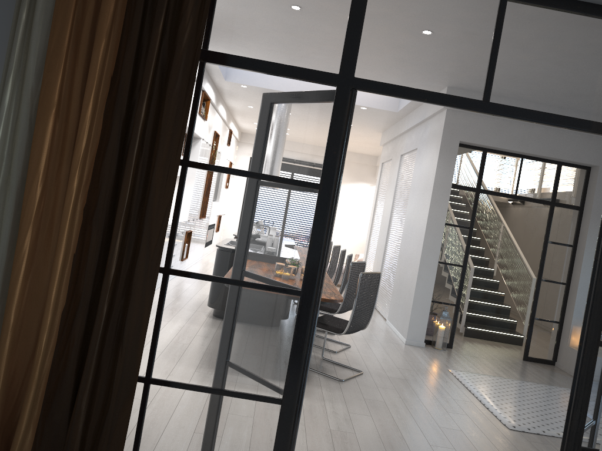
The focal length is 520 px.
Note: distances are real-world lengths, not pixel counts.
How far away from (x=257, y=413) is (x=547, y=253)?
570cm

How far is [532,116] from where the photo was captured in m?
2.49

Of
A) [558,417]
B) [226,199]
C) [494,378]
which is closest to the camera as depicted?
[226,199]

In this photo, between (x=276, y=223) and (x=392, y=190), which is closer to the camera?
(x=276, y=223)

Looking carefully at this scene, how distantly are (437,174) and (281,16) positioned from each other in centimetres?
465

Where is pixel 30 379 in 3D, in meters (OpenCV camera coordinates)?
(-1.06, 0.66, 2.05)

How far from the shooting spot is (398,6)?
2.47m

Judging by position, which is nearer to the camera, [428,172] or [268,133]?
[268,133]

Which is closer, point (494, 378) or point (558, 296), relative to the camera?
point (494, 378)

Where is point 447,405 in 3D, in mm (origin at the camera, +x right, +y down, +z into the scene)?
(1290, 1712, 4603)

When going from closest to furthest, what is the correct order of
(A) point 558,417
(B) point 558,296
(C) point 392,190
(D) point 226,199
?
(D) point 226,199
(A) point 558,417
(B) point 558,296
(C) point 392,190

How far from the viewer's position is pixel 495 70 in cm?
249

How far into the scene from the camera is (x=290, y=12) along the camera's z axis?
96.4 inches

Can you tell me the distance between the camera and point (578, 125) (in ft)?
8.18

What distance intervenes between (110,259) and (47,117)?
63 cm

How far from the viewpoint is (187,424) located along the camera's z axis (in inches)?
96.8

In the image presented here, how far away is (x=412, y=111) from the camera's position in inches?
332

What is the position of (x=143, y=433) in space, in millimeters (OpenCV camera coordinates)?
(-742, 1044, 2451)

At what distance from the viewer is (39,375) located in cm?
206

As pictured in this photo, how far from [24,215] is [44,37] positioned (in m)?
0.74

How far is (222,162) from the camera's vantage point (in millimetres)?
2447

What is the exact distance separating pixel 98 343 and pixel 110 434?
0.35 meters

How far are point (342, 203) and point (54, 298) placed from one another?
43.3ft
